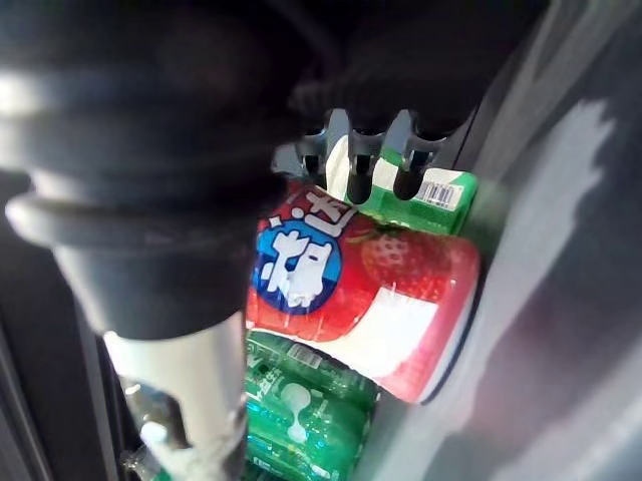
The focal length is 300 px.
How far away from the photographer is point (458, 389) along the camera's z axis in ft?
0.262

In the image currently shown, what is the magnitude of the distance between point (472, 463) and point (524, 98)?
11.9 centimetres

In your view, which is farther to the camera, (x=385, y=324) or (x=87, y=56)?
(x=385, y=324)

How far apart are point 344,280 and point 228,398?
0.045 m

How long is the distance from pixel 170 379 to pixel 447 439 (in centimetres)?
6.8

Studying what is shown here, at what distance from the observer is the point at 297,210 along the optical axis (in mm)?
101

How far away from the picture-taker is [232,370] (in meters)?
0.069

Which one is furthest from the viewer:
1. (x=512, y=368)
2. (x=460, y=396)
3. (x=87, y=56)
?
(x=460, y=396)

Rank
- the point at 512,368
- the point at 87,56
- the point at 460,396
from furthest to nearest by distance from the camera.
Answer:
the point at 460,396, the point at 512,368, the point at 87,56

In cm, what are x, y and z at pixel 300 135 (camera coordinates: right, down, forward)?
(-0.2, -2.3, 6.1)

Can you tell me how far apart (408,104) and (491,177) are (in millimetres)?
73

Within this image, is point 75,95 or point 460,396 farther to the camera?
point 460,396

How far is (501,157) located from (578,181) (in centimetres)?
7.2

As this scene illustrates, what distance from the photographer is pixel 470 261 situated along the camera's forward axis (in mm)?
87

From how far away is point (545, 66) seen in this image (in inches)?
3.67

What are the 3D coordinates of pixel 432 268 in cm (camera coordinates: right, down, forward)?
(3.4, 0.5, 8.6)

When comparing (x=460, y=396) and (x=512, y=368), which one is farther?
(x=460, y=396)

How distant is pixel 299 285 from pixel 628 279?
0.237 ft

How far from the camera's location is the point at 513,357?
0.185 feet

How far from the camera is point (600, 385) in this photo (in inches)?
1.36

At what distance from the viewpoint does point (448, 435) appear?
77 mm

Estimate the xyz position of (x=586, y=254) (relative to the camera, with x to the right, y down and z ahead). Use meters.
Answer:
(0.041, 0.000, 0.045)

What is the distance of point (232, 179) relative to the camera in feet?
0.163
